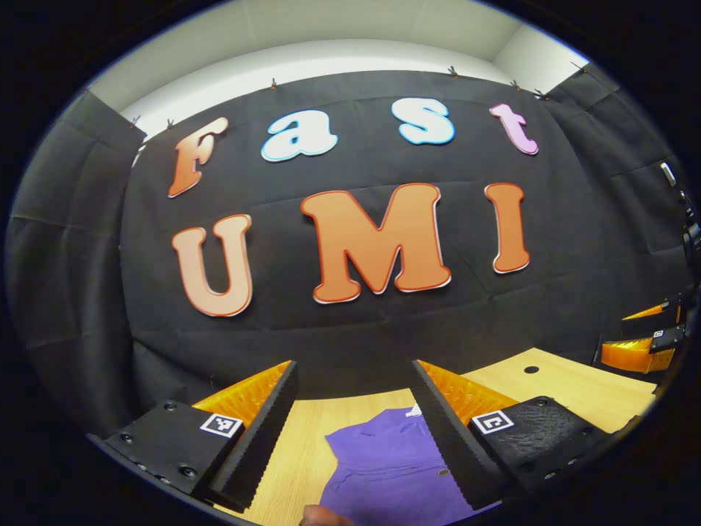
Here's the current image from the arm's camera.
Q: What's the camera's distance to the spot at pixel [310, 113]? Roughly is fine.
A: 0.64 m
Q: What's the camera's distance to the spot at pixel [403, 313]? Roughly is fine.
A: 0.65 m
Q: What's the camera's distance to the spot at pixel [471, 396]? Roughly is fine.
A: 0.08 m
Q: What's the camera's distance to the spot at pixel [336, 128]? Roughly is fine.
A: 0.64 m
Q: What's the camera's distance to the spot at pixel [478, 136]? Roughly is fine.
A: 0.62 m
Q: What's the camera's distance to the spot at pixel [384, 352]? Roughly is fine.
A: 0.66 m
Q: What's the depth of the spot at pixel [547, 220] in this frame? Roughly is fine.
A: 0.64 m
